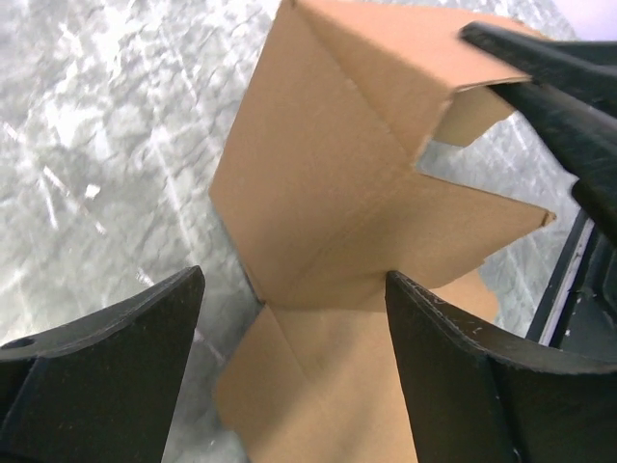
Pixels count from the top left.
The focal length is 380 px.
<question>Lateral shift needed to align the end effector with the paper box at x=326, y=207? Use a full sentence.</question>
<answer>Seen from the wrist camera, the paper box at x=326, y=207 is offset from the fingertips by 1.2 cm right.</answer>
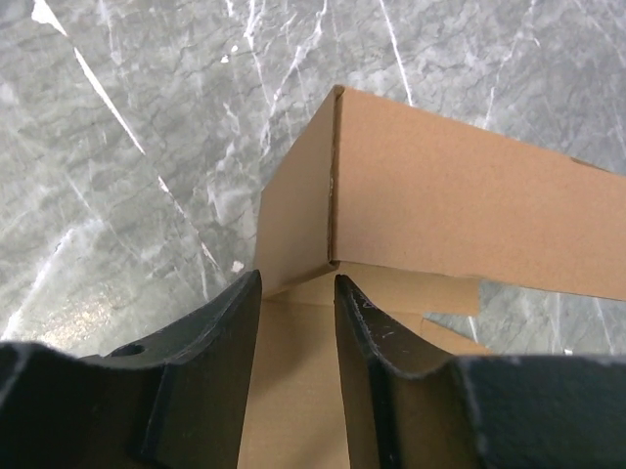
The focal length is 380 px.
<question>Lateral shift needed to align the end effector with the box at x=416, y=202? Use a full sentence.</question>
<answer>Seen from the wrist camera, the box at x=416, y=202 is offset from the fingertips by 3.9 cm right.</answer>
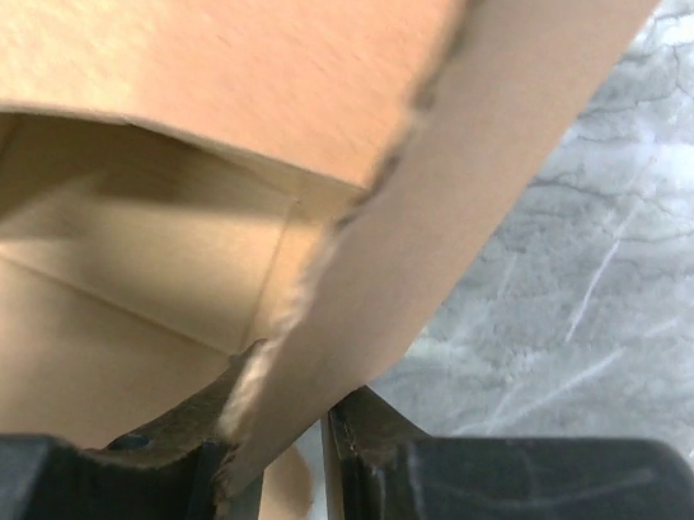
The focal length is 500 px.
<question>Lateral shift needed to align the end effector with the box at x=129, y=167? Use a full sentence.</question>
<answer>Seen from the wrist camera, the box at x=129, y=167 is offset from the fingertips by 5.8 cm left.</answer>
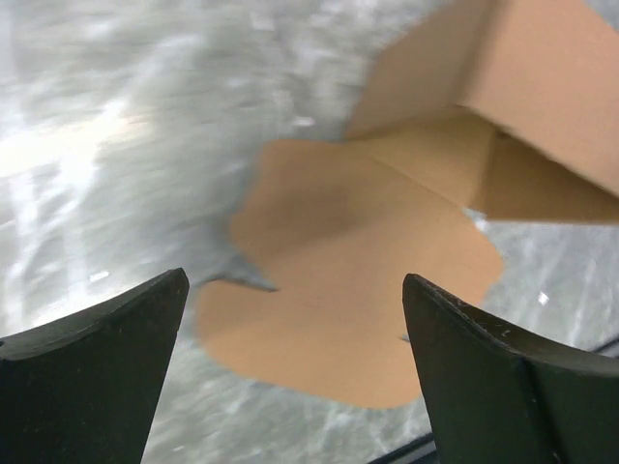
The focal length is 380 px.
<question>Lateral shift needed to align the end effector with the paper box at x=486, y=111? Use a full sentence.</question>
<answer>Seen from the wrist camera, the paper box at x=486, y=111 is offset from the fingertips by 6.8 cm right.</answer>
